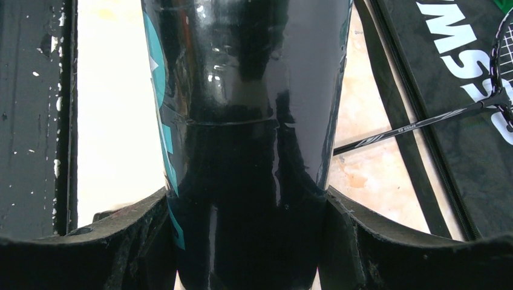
Operator: A time-of-flight sensor at the camera times light round trips. Which gives the longer round trip: the black tube at [248, 54] or the zip at [470, 232]?
Robot: The zip
Operator: If the two objects were actually the same size, which would look bigger in the image, the black tube at [248, 54] or the thin black racket at [501, 54]?
Robot: The black tube
Operator: If a zoomed-in crop is centered on the black tube at [248, 54] and I want it on the zip at [470, 232] instead, which way do I slide the crop, right or left?
Robot: Right
Operator: In the camera's view, which way would the thin black racket at [501, 54] need to slide to line up with the black tube at [248, 54]: left or right?
Robot: Left
Operator: Seen from the camera, would moving leftward make the gripper's sideways miss of the thin black racket at [501, 54] worse?
Robot: Yes
Operator: If this photo were flipped upside down, would the zip at [470, 232] appear above the black tube at [248, 54]?
Robot: Yes
